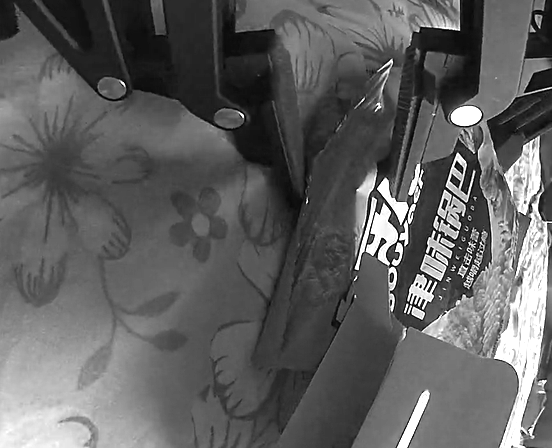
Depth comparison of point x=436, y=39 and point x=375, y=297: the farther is point x=375, y=297.
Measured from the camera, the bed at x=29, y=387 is 60 millimeters away.
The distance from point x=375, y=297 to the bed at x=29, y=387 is 89 millimeters.
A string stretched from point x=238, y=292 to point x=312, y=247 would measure 23 millimeters.
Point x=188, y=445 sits 90 millimeters from the camera.
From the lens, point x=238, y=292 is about 96 millimeters away.
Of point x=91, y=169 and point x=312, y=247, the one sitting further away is point x=312, y=247.
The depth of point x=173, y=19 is 60 millimeters.
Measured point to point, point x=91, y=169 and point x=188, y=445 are 71 millimeters apart.
